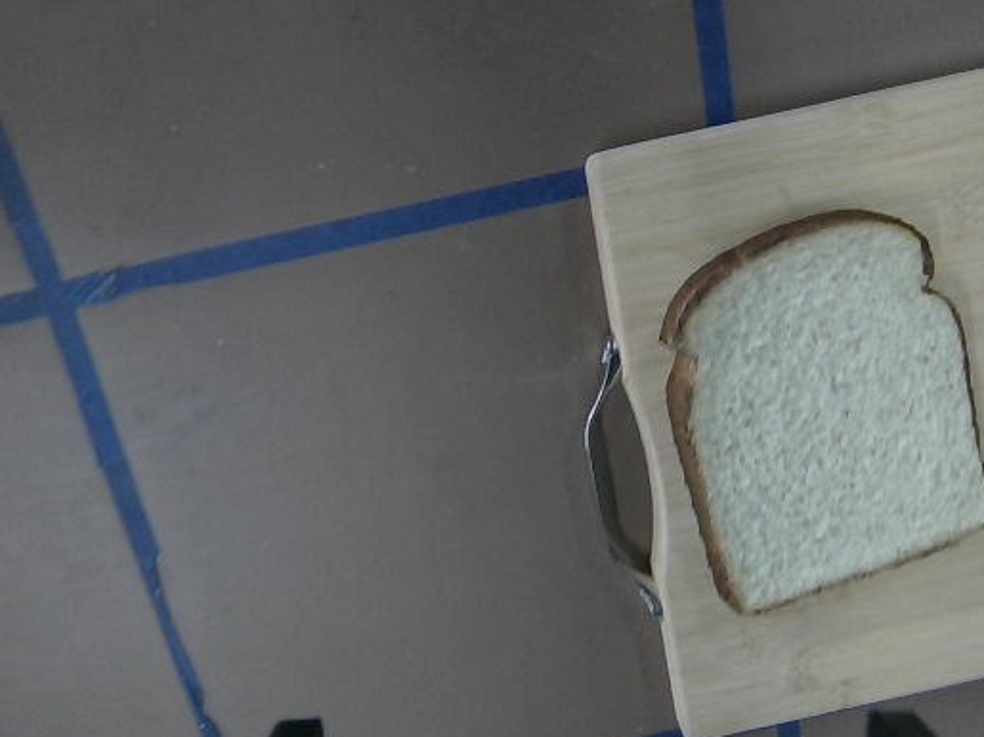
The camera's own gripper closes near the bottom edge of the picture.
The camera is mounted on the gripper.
Operator: What's the forward offset of the bread from the fingertips along the tool axis? (Unit: inches)
Robot: 6.4 inches
Operator: Is the bread found on the right side of the jaws from the camera's view? Yes or no?
Robot: Yes
Operator: Determine the vertical component, in the gripper camera image, of the bread's offset from the gripper's pointing line. (Unit: inches)
Robot: Up: 1.7 inches
